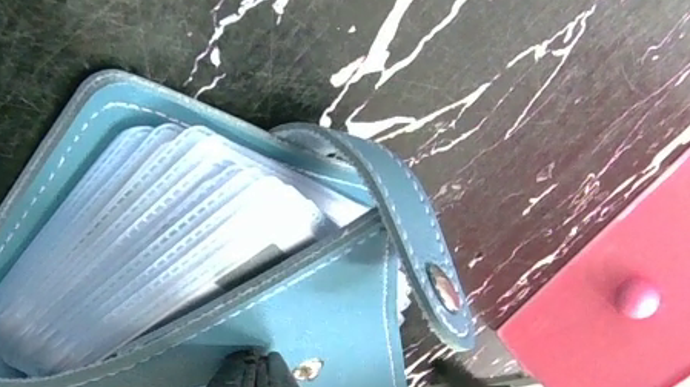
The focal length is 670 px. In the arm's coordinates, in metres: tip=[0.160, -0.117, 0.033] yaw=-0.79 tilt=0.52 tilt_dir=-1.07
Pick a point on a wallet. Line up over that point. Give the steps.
Wallet: pixel (309, 312)
Going straight down, the gripper lands at: (199, 270)
Error right in the image ≈ 0.012 m
Error up in the image ≈ 0.015 m, ignoring height (the point only appears below the landing spot because of the viewpoint)
Image right, in the arm's axes = (cos(yaw), sin(yaw)) = (cos(-0.79), sin(-0.79)) = (0.704, -0.710)
Image up, in the arm's axes = (-sin(yaw), cos(yaw)) = (0.710, 0.704)
Move = error right × image right + error up × image up = 0.012 × (0.704, -0.710) + 0.015 × (0.710, 0.704) = (0.019, 0.002) m
New position = tip + move = (0.160, -0.117) + (0.019, 0.002) = (0.179, -0.115) m
Length of the move = √(0.019² + 0.002²) = 0.019 m
Lined up before moving (within 0.02 m)? 0.019 < 0.02, so yes
